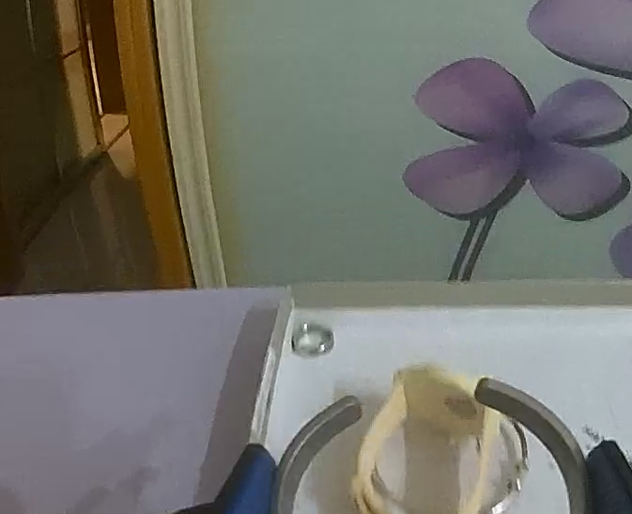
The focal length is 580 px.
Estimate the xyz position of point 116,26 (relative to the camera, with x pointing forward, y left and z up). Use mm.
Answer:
(553, 219, 242)

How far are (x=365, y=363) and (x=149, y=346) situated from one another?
122mm

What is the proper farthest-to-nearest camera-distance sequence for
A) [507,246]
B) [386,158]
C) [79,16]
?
[79,16] > [507,246] > [386,158]

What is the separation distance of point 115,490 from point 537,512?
0.596 ft

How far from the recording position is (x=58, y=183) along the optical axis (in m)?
2.248

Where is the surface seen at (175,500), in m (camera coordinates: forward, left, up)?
(0.226, 0.064, -0.100)

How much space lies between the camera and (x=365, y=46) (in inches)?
22.83

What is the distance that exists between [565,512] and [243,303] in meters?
0.212

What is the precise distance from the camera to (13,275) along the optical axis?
1.817m

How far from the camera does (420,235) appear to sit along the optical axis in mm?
699

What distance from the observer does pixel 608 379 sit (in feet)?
0.843

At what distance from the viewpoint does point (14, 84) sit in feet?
6.004

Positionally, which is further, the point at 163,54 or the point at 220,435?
the point at 163,54

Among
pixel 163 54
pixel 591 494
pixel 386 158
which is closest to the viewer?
pixel 591 494

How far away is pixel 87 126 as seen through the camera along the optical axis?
2.559 m

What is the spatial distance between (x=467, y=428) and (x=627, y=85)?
0.523m

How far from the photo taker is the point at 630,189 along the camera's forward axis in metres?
0.639

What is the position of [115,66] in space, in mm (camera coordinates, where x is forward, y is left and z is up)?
(2927, 1128, 1043)

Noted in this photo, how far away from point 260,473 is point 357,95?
1.798 feet

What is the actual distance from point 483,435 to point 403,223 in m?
0.495

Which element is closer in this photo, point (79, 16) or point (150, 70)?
point (150, 70)

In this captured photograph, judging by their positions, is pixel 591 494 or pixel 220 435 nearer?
pixel 591 494

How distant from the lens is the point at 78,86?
7.922ft
